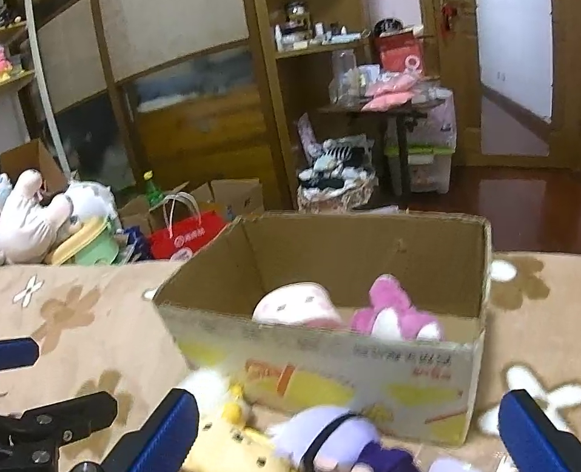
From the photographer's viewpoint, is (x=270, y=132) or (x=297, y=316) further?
(x=270, y=132)

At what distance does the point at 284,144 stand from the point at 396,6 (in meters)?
0.920

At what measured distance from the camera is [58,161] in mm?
1611

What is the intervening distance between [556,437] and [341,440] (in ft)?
0.512

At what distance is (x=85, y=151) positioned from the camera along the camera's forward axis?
173.8 centimetres

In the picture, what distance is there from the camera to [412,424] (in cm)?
22.1

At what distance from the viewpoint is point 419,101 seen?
1079 millimetres

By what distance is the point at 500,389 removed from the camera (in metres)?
0.246

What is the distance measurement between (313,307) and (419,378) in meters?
0.137

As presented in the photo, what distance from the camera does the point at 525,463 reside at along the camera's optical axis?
0.071 metres

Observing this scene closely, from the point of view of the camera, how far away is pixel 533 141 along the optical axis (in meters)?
1.662

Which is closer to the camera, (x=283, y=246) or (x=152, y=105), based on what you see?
(x=283, y=246)

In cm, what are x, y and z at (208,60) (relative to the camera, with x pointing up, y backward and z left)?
(71.1, -137.6, 34.7)

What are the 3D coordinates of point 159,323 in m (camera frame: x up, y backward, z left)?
(-0.103, -0.440, 0.167)

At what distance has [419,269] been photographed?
31.9 cm

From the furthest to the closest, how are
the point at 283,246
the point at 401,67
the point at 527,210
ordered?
the point at 401,67 → the point at 527,210 → the point at 283,246

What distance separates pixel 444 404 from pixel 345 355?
7.0 centimetres

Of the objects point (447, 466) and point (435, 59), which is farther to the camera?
point (435, 59)

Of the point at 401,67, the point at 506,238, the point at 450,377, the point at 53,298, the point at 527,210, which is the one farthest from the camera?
the point at 401,67

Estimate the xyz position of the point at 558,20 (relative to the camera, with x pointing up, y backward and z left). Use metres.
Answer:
(1.146, -1.272, -1.239)

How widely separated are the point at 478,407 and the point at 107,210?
116.2 centimetres

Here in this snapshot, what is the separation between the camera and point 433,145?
142.2 centimetres

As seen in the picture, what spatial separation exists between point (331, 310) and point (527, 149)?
1924mm
